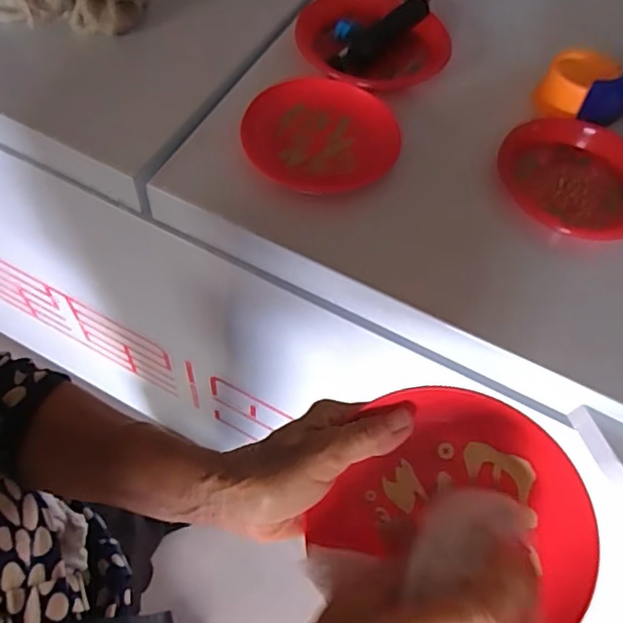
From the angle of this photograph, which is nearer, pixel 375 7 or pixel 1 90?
pixel 1 90

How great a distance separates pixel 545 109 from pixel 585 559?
0.445 metres

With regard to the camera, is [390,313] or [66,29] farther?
[66,29]

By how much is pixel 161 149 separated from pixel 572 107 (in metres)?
0.409

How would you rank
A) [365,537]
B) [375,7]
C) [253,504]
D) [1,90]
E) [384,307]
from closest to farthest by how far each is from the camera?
[253,504], [365,537], [384,307], [1,90], [375,7]

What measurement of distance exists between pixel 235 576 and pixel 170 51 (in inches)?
39.07

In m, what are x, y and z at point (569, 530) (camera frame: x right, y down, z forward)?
(0.132, 0.111, 0.310)

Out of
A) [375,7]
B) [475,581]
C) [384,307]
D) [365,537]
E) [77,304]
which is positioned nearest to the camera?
[475,581]

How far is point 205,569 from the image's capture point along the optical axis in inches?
46.89

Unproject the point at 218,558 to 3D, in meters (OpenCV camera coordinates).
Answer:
(-0.190, 0.495, 1.201)

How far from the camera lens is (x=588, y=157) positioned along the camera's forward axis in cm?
56.0

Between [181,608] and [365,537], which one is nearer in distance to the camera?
[365,537]

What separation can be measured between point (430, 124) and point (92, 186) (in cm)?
34.6

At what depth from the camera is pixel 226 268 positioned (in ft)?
1.830

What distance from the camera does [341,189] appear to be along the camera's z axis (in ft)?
1.645

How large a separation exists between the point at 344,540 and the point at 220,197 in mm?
292

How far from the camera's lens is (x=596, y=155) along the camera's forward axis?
556mm

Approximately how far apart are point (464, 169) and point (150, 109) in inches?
12.55

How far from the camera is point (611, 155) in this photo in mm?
550

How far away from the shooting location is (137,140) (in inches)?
21.31

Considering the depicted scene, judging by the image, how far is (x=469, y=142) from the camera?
573 millimetres

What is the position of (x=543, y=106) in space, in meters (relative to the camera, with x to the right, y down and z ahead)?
(0.236, -0.212, 0.584)

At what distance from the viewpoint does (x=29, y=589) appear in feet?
1.056
